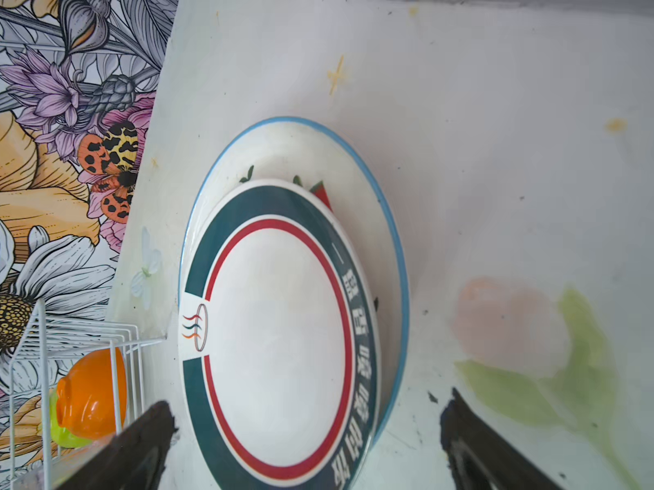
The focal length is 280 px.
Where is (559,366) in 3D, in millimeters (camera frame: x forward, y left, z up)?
(119, -95, -47)

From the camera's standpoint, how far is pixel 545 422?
0.392ft

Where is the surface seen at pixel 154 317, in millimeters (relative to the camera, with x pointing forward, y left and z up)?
(349, 233, -92)

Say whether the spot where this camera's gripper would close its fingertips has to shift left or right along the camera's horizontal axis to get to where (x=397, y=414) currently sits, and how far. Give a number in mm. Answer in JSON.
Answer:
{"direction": "right", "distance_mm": 48}

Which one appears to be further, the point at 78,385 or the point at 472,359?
the point at 78,385

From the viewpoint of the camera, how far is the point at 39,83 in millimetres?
314

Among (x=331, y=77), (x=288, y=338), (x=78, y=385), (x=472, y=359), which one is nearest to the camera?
(x=472, y=359)

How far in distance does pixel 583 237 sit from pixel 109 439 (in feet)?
1.542

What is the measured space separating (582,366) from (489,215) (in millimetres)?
67

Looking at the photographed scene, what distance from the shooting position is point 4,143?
313mm

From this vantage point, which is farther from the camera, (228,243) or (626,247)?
(228,243)

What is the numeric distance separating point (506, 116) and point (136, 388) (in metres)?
0.499

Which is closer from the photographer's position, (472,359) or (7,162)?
(472,359)

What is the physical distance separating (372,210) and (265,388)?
0.127m

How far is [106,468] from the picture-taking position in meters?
0.059

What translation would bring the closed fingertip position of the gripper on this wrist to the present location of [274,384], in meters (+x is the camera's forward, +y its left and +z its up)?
(0.075, 0.025, -0.027)

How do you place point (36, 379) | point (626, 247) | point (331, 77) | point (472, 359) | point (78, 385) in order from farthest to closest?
point (36, 379) → point (78, 385) → point (331, 77) → point (472, 359) → point (626, 247)

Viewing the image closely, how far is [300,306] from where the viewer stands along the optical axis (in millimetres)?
154

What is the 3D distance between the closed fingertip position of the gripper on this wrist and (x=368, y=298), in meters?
0.047

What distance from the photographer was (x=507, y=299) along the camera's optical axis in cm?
13.0

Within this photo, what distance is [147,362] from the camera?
355mm

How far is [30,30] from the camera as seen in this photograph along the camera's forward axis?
29.4 centimetres

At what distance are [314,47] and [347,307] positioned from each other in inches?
7.16

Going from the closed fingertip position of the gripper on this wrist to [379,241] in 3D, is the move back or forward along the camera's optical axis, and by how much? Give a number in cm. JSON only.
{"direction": "forward", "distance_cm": 2.4}

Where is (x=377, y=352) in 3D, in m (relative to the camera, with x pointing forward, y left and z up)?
(0.107, -0.019, -0.039)

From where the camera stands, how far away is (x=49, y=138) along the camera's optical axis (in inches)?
13.37

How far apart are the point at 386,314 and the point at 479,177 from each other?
0.262 ft
